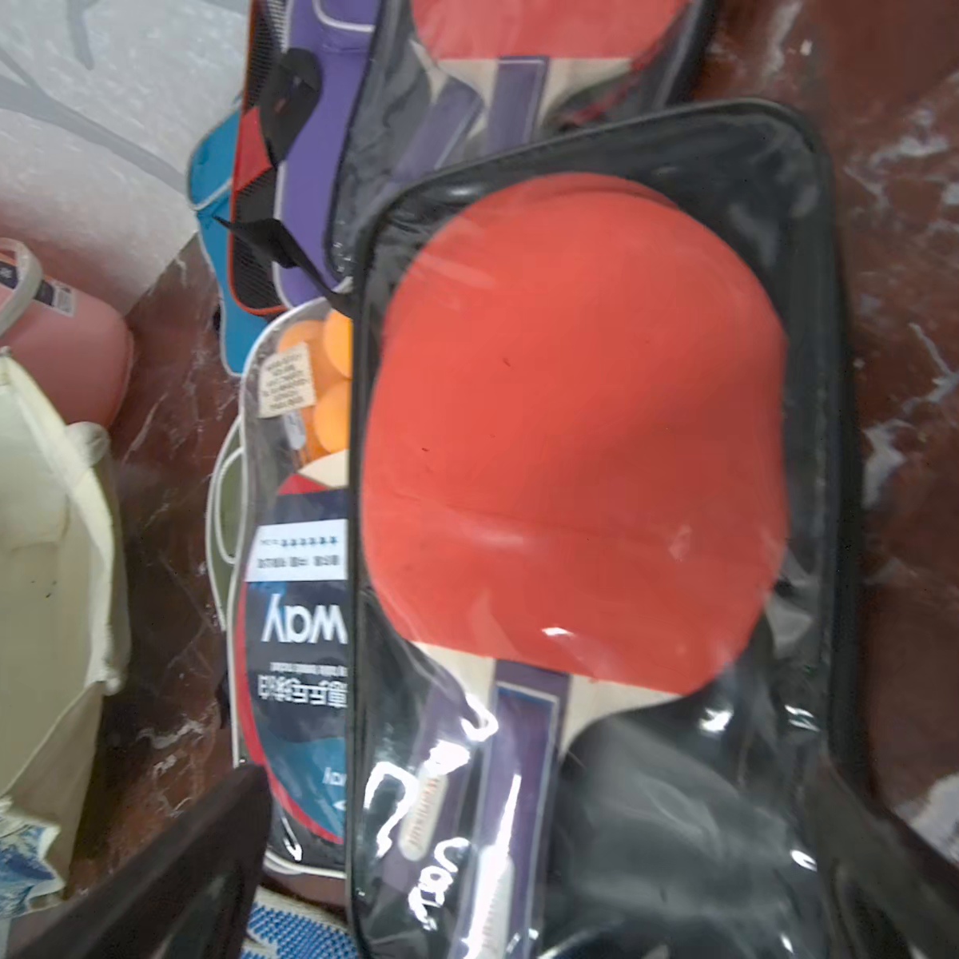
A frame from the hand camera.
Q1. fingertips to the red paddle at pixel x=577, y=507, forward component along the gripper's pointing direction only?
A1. 0.093 metres

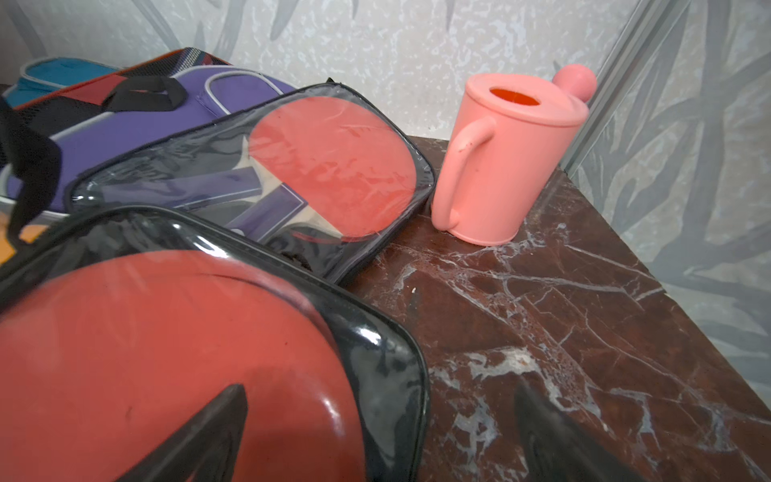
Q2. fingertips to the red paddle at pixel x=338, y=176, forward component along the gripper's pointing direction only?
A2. 0.186 metres

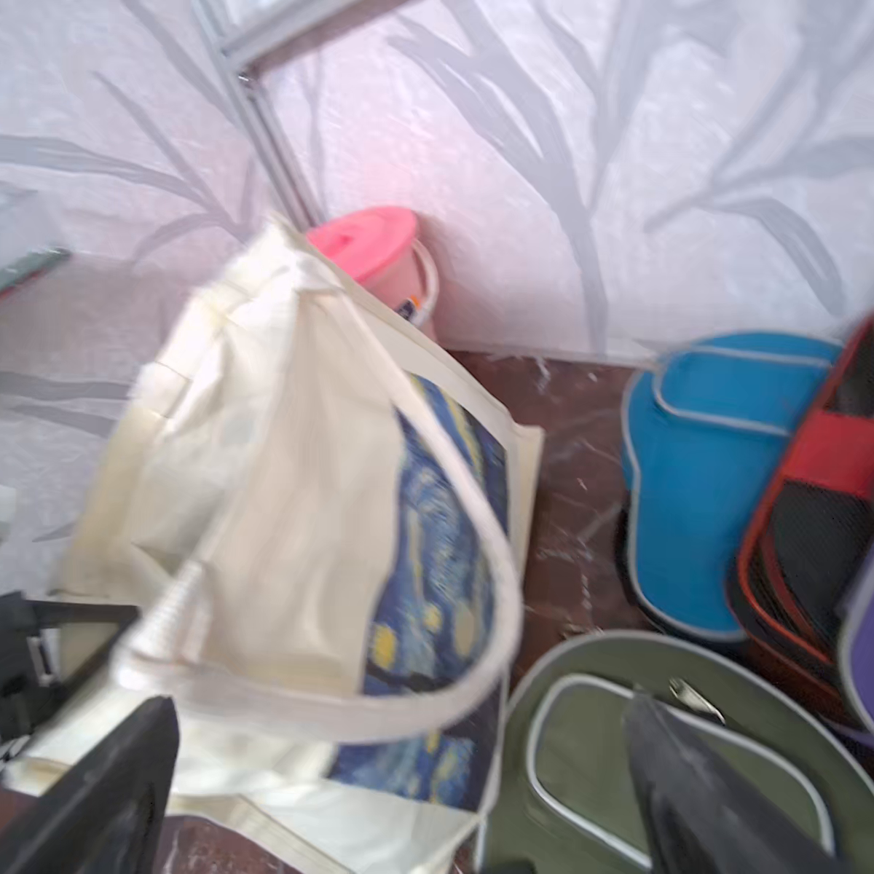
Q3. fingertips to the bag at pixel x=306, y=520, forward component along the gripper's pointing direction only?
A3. 0.092 metres

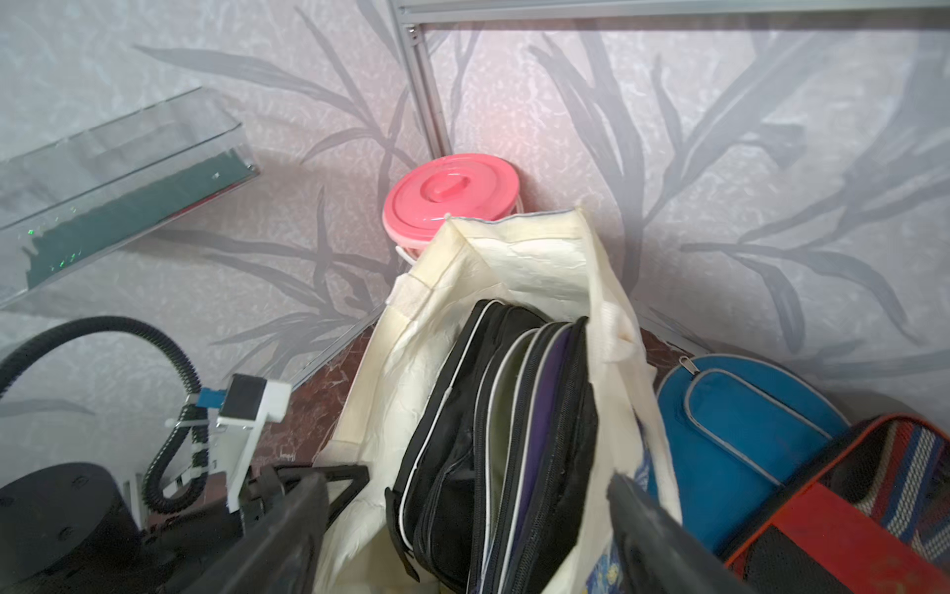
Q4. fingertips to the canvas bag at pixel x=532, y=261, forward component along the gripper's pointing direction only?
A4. 0.229 metres

